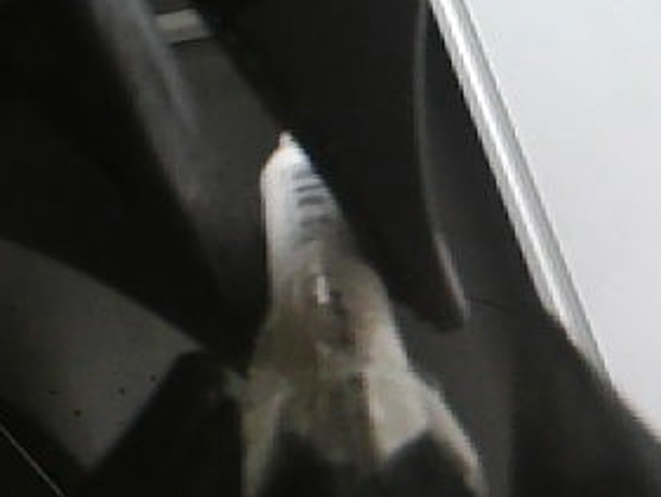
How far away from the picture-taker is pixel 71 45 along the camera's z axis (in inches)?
4.61

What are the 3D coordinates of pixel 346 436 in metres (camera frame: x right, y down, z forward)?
(0.002, 0.019, 0.121)

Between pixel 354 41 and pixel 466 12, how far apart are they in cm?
38.4

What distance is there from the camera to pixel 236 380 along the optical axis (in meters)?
0.11

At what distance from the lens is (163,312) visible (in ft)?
0.49

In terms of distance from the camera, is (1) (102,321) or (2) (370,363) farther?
(1) (102,321)

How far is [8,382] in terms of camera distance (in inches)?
42.18

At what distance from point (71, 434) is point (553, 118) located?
0.72 meters

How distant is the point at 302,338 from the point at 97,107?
0.04m

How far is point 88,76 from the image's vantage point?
120mm

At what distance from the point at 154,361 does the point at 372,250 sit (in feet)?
3.18

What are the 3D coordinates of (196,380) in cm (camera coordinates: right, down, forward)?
(-1.2, 1.2, 10.6)

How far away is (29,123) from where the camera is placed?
0.12 metres

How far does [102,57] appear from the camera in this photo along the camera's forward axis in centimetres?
12.0

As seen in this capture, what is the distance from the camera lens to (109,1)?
120mm

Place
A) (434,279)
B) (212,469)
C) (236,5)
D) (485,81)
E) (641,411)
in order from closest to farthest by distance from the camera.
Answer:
(212,469)
(236,5)
(434,279)
(641,411)
(485,81)

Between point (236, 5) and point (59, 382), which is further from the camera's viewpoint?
point (59, 382)

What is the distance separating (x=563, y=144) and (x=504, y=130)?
2.9 cm

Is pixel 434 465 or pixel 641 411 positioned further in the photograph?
pixel 641 411

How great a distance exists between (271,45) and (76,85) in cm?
2.1

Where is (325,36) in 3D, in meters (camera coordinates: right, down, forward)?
(-0.001, -0.022, 0.120)

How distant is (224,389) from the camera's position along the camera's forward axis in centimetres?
10.4

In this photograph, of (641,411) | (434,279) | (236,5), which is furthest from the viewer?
(641,411)
